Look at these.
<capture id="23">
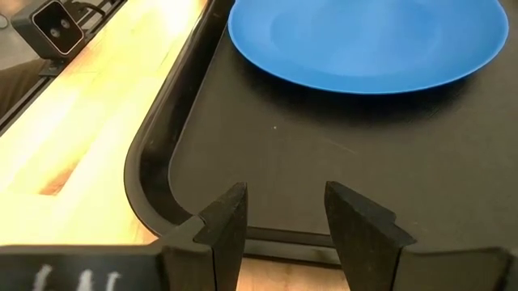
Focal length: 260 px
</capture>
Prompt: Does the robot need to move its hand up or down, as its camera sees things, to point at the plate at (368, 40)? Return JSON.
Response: {"value": "up"}

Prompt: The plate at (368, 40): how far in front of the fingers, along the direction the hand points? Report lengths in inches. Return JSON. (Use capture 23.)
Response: {"value_in": 6.4}

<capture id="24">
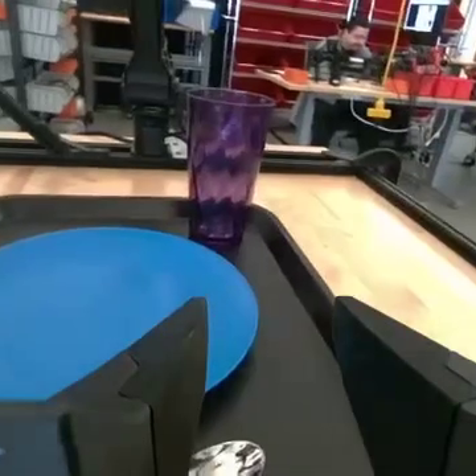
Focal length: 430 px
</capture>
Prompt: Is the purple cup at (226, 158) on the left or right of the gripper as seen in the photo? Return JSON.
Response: {"value": "left"}

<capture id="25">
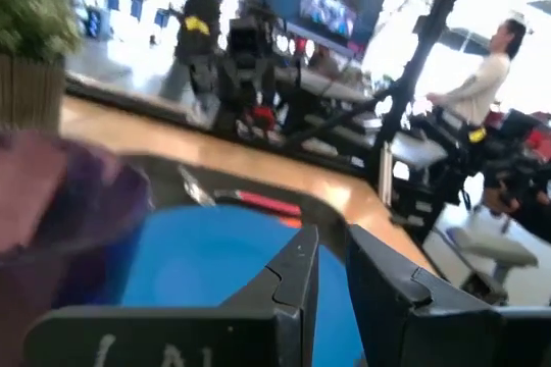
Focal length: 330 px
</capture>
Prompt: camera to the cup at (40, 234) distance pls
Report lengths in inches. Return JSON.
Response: {"value_in": 5.8}

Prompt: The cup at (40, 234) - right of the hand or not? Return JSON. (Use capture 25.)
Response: {"value": false}

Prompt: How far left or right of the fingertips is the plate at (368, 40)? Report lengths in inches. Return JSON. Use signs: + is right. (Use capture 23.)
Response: {"right_in": 3.5}

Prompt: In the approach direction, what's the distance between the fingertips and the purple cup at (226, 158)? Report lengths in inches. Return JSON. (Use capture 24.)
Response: {"value_in": 12.6}

